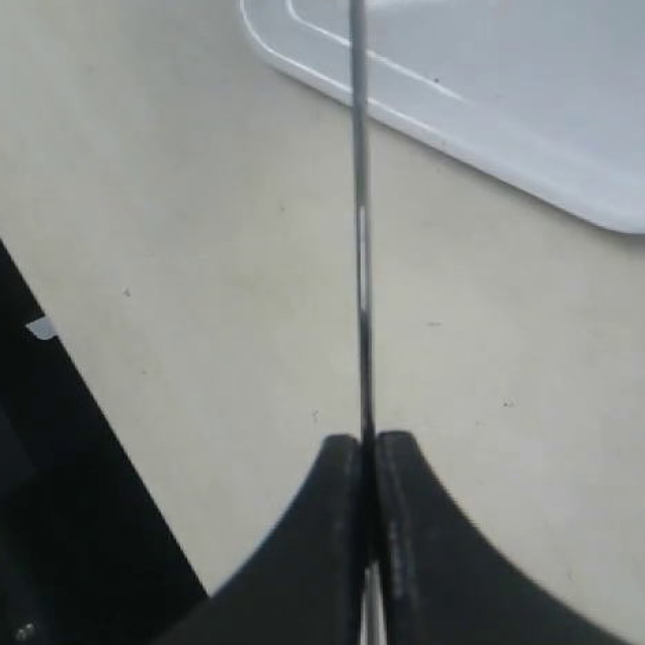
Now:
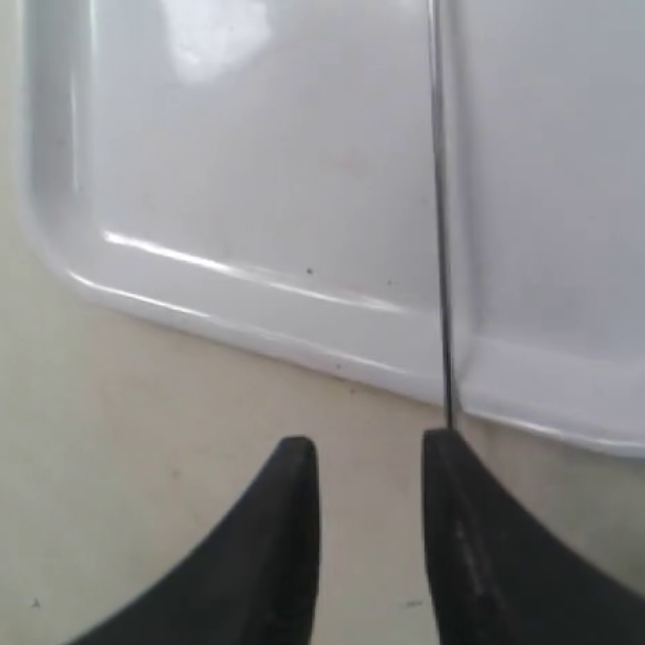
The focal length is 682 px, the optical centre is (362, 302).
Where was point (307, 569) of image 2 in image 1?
on the gripper
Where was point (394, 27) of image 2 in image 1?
out of view
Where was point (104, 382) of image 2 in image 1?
[248, 129]
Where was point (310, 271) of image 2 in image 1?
[437, 80]
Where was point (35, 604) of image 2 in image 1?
[126, 293]
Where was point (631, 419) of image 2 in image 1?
[629, 208]
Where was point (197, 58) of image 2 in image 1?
out of view
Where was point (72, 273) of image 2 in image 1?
[258, 37]
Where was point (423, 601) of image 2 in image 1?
[444, 322]
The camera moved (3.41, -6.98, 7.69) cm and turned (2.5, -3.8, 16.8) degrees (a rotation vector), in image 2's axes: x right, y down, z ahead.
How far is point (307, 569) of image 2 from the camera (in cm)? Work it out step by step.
Same point in image 1: it moves with the camera, so can't triangulate
Depth by eye ≈ 9.9 cm
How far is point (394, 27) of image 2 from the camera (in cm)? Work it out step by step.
Same point in image 1: out of view, so can't triangulate
Depth by eye ≈ 15.0 cm
